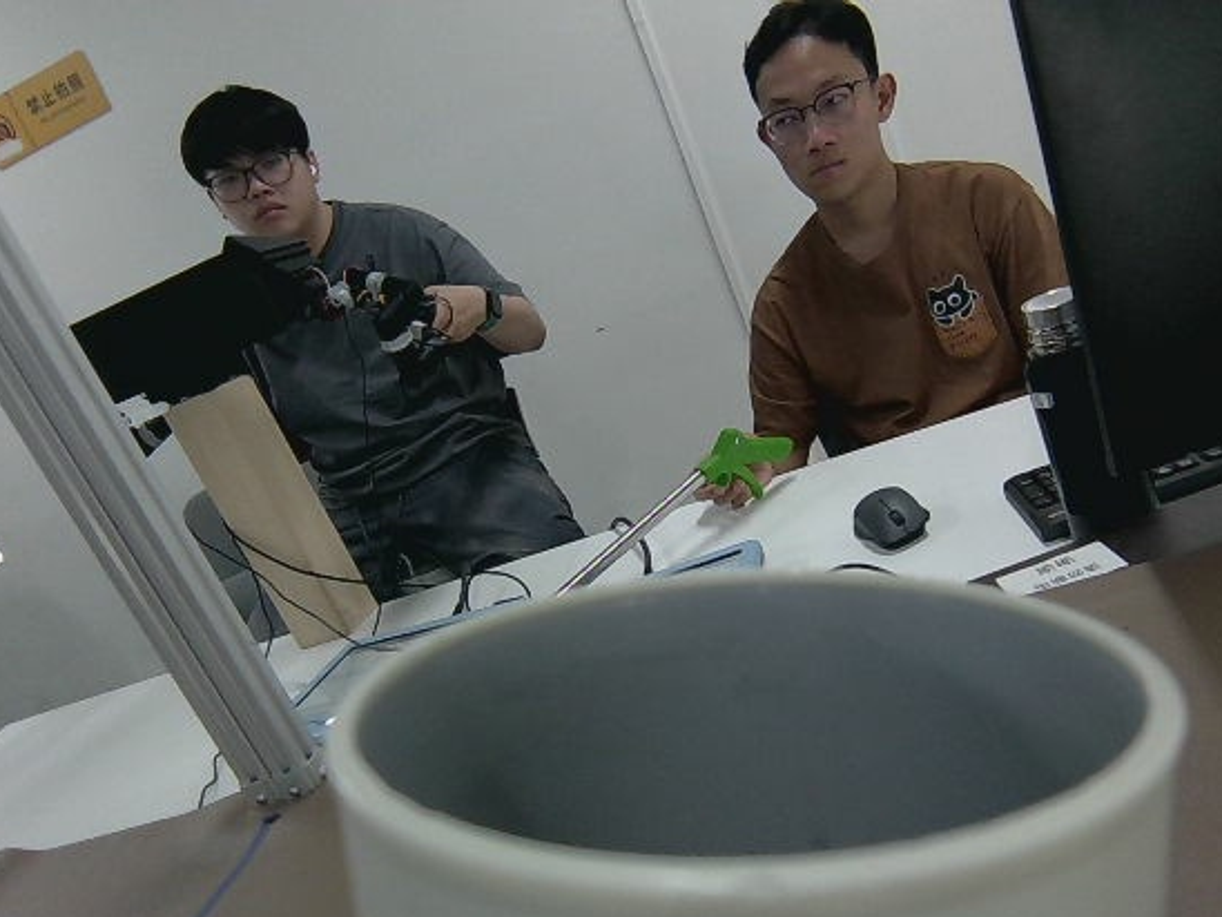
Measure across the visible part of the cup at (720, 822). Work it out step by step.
Physical size ≈ 7.4 cm
Edges: (342, 822), (1171, 822)
Apparent size = 1171 − 342 = 829 px
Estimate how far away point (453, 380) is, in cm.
183.6
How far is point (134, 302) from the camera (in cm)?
136.9
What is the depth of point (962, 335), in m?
1.474
